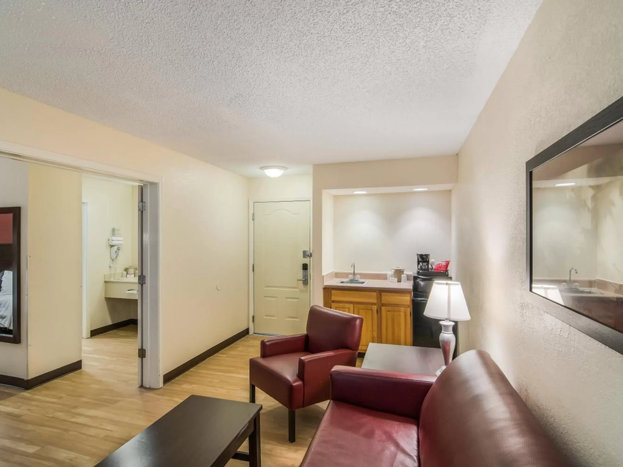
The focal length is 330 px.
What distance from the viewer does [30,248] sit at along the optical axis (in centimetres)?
330

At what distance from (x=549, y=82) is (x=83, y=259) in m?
5.78

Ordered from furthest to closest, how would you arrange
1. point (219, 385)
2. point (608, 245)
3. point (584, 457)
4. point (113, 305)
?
1. point (113, 305)
2. point (219, 385)
3. point (584, 457)
4. point (608, 245)

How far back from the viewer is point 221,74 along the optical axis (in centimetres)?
186

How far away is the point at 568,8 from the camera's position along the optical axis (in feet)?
3.57

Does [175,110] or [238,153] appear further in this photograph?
[238,153]

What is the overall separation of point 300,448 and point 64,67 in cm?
280

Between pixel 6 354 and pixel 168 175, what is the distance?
8.02 ft

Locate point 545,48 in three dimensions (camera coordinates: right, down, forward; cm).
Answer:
(88, -70, 128)

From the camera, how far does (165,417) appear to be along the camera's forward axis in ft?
6.27

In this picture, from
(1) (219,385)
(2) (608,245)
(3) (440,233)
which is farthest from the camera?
(3) (440,233)

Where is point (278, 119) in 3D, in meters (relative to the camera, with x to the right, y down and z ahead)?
(-0.26, -0.89, 2.58)

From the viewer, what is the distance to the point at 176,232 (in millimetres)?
3512

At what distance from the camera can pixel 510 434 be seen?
3.34 ft

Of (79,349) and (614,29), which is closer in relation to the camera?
(614,29)

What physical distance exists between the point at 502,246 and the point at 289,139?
2015 millimetres

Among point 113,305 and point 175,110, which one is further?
point 113,305

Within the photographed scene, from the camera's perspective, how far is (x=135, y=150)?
118 inches

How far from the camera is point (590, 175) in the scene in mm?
917

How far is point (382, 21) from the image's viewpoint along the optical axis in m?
1.43

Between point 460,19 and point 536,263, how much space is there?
1061 millimetres

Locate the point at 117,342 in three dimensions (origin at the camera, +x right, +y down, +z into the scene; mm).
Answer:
(-2833, 1593, 4720)

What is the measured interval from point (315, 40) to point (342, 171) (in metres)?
2.60
